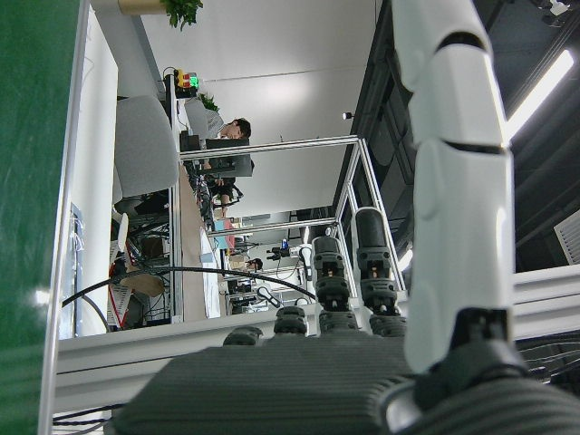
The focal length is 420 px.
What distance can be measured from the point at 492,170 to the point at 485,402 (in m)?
0.04

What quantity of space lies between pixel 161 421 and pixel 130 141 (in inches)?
67.31

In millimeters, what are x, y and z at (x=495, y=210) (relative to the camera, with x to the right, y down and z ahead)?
(34, -2, 71)

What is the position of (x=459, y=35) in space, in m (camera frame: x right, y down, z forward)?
(0.032, -0.036, 0.081)

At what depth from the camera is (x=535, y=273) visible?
0.44 metres

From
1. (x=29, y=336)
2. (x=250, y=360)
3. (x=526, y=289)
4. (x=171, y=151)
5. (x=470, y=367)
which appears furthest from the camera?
(x=171, y=151)

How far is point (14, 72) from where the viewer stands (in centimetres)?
25.3

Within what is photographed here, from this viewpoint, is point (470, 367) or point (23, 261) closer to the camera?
point (470, 367)

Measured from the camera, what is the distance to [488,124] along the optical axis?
74 mm

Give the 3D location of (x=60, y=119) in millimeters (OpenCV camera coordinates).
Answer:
(-174, -77, 317)

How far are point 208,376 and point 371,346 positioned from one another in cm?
3.5

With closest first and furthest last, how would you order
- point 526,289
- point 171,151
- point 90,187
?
point 526,289, point 90,187, point 171,151

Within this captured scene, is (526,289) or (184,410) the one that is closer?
(184,410)

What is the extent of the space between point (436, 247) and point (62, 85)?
34.4 cm

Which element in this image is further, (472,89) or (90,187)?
(90,187)

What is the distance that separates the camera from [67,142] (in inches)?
12.83

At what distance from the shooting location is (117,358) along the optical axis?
1.275 feet

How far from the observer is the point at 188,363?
8.8 cm

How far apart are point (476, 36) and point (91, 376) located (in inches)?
16.21

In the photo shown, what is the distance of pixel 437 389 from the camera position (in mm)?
69

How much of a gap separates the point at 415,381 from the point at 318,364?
0.78 inches

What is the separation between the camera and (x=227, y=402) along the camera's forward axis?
0.08 metres

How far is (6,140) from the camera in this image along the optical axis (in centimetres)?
23.5
